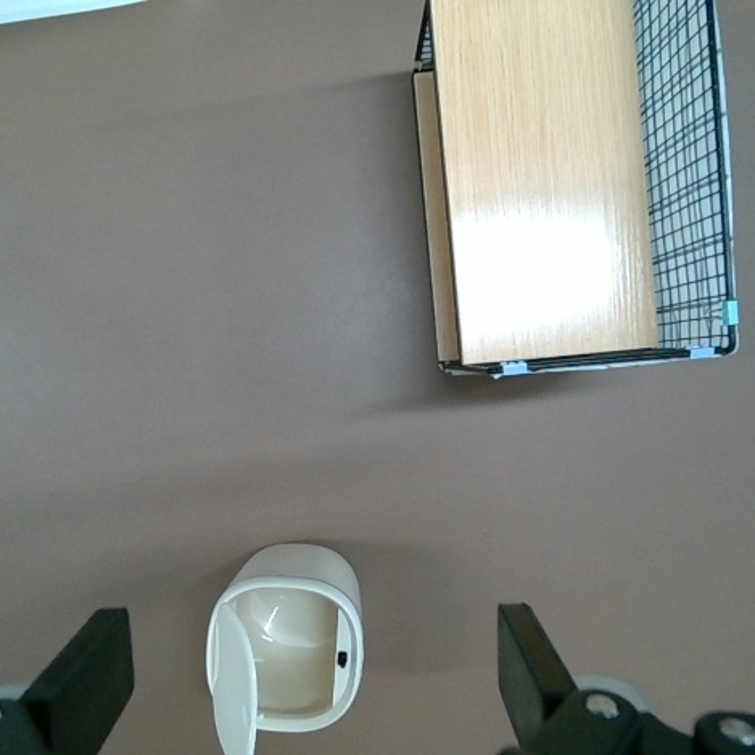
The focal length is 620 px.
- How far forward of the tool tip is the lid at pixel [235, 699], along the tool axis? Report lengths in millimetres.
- 334 millimetres ahead.
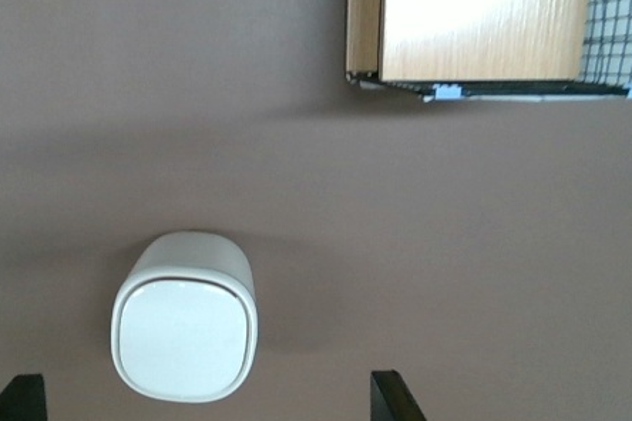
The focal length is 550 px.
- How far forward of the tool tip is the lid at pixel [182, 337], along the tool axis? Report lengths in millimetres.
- 329 millimetres ahead.
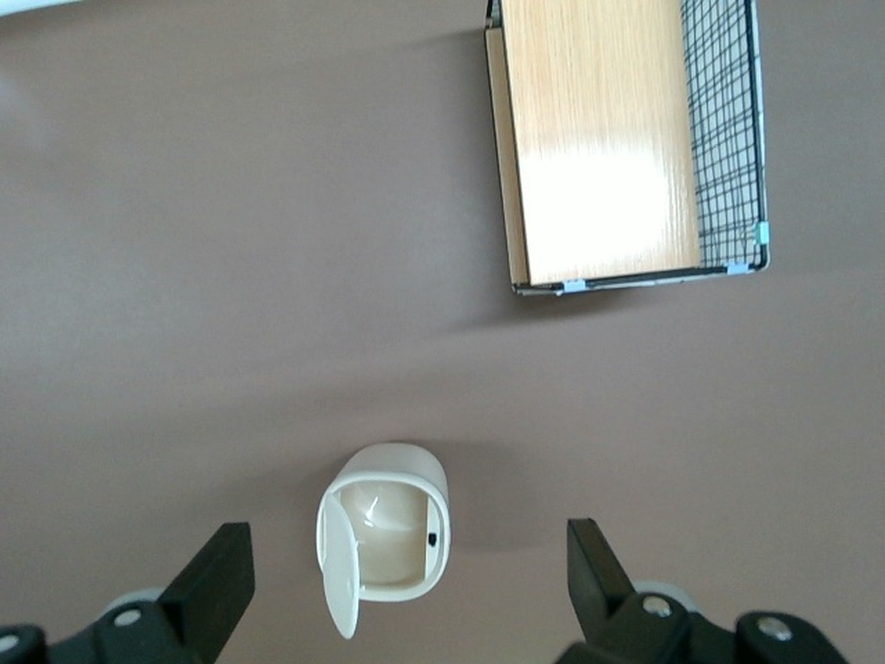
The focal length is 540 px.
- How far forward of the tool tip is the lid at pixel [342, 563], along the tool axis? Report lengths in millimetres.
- 345 millimetres ahead.
